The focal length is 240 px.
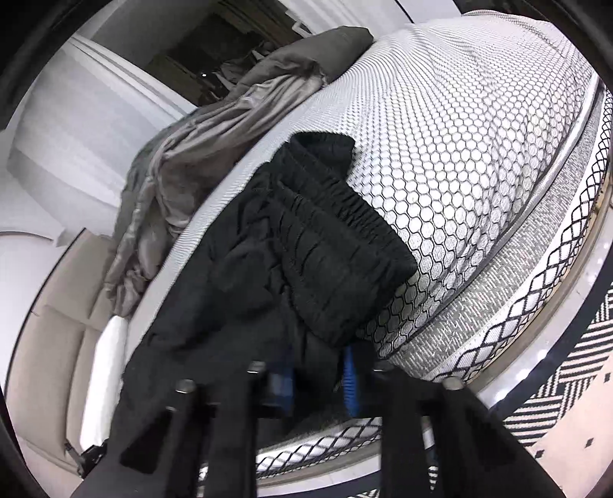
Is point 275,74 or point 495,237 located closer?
point 495,237

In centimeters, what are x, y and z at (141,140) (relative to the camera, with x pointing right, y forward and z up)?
(-134.4, 130.4, 94.8)

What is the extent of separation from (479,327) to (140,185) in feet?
3.040

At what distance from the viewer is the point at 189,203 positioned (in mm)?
759

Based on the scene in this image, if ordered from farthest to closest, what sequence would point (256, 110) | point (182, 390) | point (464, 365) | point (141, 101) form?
point (141, 101), point (256, 110), point (464, 365), point (182, 390)

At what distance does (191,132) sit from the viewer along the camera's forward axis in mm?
594

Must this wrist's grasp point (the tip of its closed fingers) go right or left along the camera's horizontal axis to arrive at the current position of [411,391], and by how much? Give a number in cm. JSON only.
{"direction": "right", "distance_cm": 3.3}

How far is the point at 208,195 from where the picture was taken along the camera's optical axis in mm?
779

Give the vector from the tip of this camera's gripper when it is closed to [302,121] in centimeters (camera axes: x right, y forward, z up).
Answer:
(-2.2, 32.8, 34.6)

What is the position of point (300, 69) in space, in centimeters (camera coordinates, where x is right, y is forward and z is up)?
(-4.0, 58.3, 62.7)

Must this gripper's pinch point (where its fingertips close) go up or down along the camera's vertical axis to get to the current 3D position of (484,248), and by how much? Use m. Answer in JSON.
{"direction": "up", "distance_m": 0.043}

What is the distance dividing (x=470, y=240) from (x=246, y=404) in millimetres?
129

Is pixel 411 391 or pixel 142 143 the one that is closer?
pixel 411 391

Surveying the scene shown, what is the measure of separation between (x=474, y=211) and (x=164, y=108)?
1.977m

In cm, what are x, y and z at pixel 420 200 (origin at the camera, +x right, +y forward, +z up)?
(6.7, 13.0, 3.7)

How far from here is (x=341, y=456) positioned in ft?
0.417

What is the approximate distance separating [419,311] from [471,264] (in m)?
0.041

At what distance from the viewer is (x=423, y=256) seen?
0.388 ft

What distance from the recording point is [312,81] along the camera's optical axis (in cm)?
60.4

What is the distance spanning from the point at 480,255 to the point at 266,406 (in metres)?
0.128

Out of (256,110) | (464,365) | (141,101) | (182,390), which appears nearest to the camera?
(182,390)

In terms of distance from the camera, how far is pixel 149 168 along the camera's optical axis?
23.63 inches

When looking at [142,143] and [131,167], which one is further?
[142,143]

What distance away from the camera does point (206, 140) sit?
0.611 metres

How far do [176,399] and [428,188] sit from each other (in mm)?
165

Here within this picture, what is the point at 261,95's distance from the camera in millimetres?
646

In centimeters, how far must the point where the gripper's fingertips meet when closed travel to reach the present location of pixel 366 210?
7.3
